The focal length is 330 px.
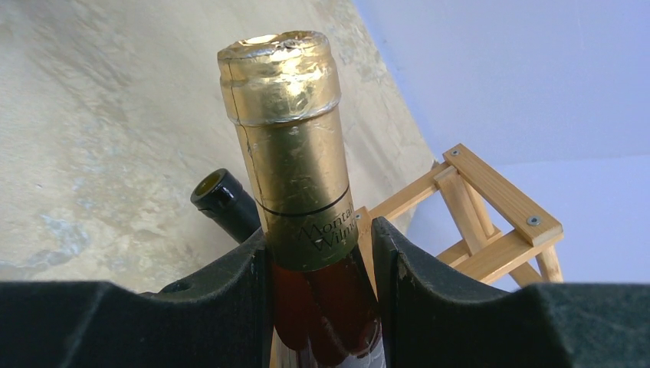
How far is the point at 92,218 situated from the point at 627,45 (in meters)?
0.535

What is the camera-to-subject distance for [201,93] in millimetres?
286

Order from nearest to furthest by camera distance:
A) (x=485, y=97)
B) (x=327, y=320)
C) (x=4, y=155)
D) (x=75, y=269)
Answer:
1. (x=327, y=320)
2. (x=4, y=155)
3. (x=75, y=269)
4. (x=485, y=97)

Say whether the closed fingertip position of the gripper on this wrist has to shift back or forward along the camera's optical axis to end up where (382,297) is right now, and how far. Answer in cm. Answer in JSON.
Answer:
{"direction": "back", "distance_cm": 3.1}

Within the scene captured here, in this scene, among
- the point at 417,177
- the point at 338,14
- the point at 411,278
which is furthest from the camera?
the point at 417,177

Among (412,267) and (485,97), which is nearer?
(412,267)

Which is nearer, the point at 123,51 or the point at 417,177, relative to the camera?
the point at 123,51

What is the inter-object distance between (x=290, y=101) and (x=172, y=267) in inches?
9.13

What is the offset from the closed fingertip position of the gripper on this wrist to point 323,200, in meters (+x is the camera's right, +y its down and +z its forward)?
(-0.001, -0.012, -0.053)

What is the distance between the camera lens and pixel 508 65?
431mm

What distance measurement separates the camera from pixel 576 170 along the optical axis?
0.489m

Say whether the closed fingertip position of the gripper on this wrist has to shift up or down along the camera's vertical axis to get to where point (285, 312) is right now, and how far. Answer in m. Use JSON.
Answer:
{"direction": "down", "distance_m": 0.028}

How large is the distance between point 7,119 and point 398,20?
1.391 feet

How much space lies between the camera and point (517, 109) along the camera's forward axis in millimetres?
475

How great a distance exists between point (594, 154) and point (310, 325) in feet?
1.787

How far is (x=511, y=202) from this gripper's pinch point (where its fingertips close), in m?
0.142

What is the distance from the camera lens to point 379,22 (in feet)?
1.519

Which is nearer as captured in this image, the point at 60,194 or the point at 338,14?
the point at 60,194

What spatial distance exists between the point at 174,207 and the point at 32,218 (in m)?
0.086

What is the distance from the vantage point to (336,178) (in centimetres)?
9.7

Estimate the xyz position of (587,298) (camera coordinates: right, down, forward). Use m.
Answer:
(0.026, 0.011, 0.034)

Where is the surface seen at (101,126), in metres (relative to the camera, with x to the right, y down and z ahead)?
(-0.162, -0.045, 0.232)

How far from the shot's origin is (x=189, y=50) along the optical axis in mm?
280

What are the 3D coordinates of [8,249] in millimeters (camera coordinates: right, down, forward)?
(-192, 36, 196)

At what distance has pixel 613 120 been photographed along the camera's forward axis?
42.8 centimetres

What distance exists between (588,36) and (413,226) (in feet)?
1.092

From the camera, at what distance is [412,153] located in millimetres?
550
